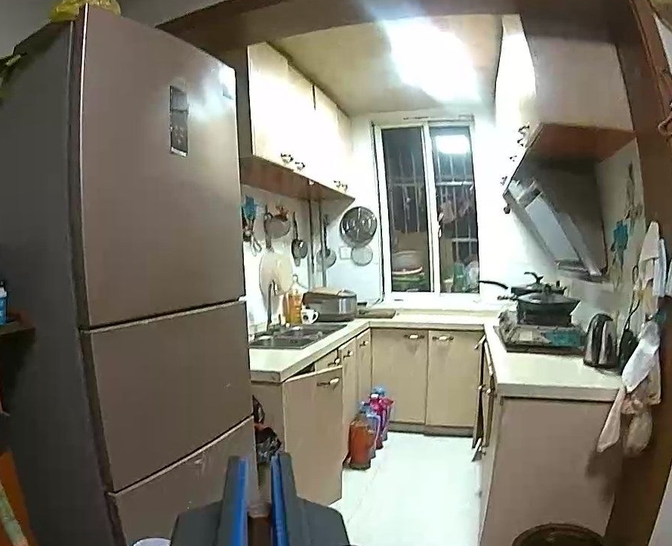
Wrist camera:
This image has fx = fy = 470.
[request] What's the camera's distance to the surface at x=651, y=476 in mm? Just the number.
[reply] 1111
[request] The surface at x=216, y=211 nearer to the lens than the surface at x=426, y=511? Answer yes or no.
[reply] Yes
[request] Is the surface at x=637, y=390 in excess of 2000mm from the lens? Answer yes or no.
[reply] No
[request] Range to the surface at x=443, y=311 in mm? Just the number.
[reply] 3278
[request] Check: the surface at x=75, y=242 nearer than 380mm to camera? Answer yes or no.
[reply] No
